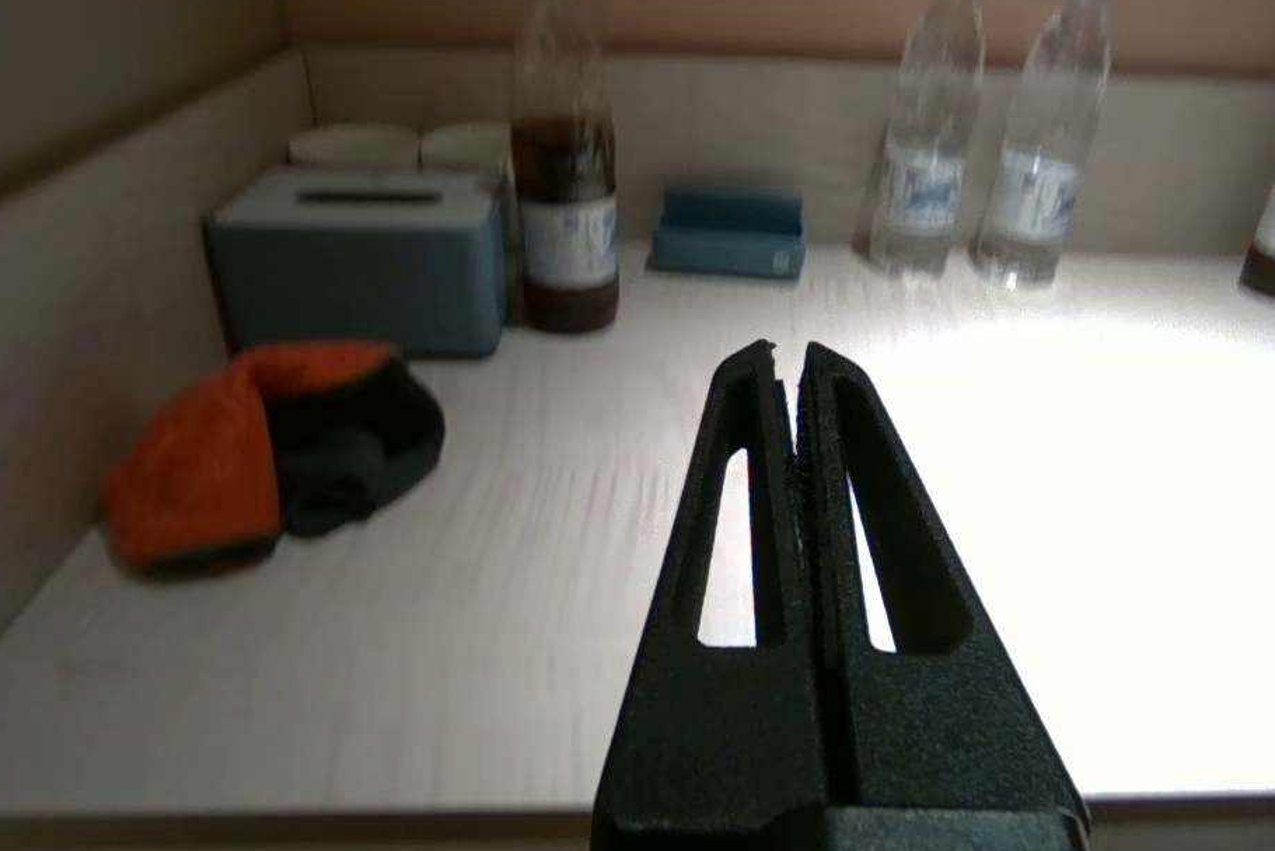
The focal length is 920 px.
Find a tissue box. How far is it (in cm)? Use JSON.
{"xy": [357, 253], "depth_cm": 52.1}
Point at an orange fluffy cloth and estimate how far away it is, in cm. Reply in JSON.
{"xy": [294, 442], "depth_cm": 43.3}
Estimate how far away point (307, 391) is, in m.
0.424
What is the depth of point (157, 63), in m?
0.490
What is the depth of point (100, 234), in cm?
42.1
